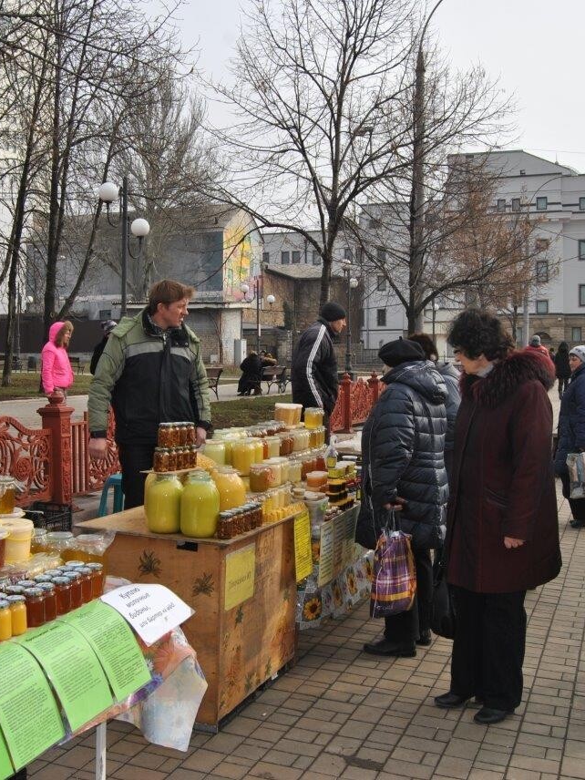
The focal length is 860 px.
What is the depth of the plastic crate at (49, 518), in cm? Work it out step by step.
Endpoints: (25, 514), (72, 517)
True size: about 35.4 cm
Size in the image = sqrt((72 - 25)^2 + (517 - 514)^2) = 47 px
Depth = focal length * true size / size in the image = 860 * 35.4 / 47 = 647.7 cm
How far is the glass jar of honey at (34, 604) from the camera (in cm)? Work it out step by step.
Endpoints: (34, 585), (38, 626)
True size: about 13.9 cm
Size in the image = sqrt((38 - 34)^2 + (626 - 585)^2) = 41 px
Depth = focal length * true size / size in the image = 860 * 13.9 / 41 = 291.6 cm
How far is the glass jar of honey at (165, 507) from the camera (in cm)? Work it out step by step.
Endpoints: (165, 473), (161, 534)
True size: about 30.8 cm
Size in the image = sqrt((165 - 161)^2 + (534 - 473)^2) = 61 px
Depth = focal length * true size / size in the image = 860 * 30.8 / 61 = 434.2 cm
